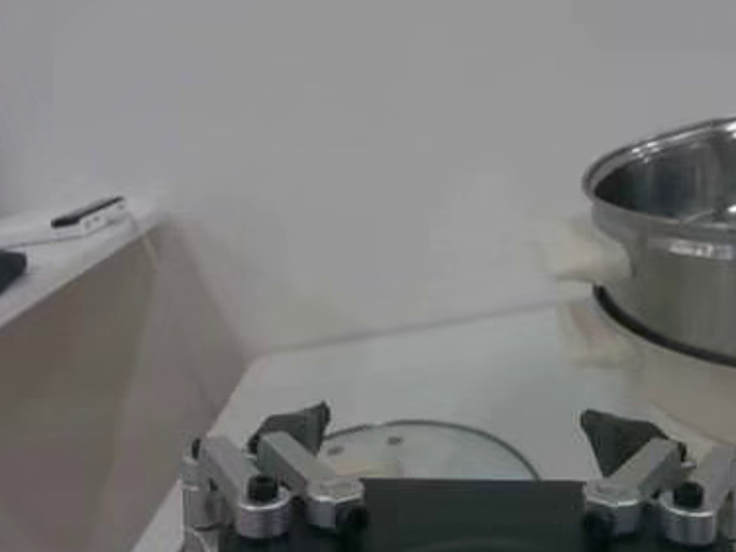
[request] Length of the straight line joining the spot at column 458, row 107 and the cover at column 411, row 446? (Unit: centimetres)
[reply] 36.1 cm
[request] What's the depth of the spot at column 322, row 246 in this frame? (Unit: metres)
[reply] 0.776 m
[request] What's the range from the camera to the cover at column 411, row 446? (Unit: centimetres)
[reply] 57.2 cm
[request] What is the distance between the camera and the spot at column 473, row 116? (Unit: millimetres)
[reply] 695 mm
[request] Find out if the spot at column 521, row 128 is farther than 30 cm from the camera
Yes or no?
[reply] Yes
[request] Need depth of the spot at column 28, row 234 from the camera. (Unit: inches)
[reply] 28.1 in
